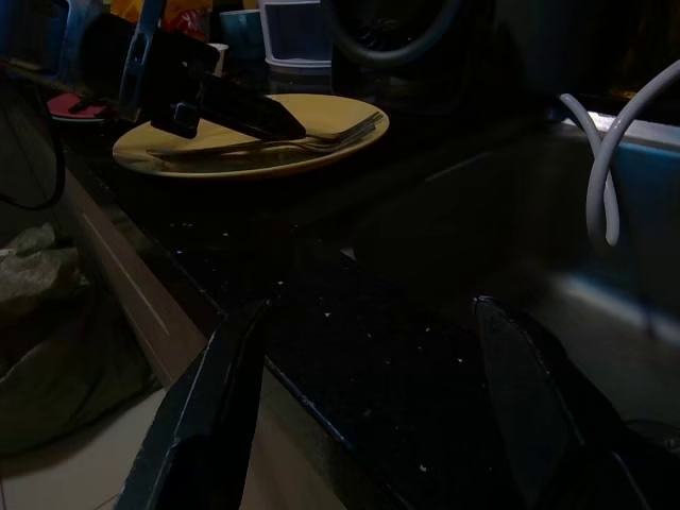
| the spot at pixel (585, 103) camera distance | 446 mm |
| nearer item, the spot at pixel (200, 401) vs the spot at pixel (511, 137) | the spot at pixel (200, 401) |
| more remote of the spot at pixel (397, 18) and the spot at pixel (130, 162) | the spot at pixel (397, 18) |
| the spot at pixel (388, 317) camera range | 176 mm |
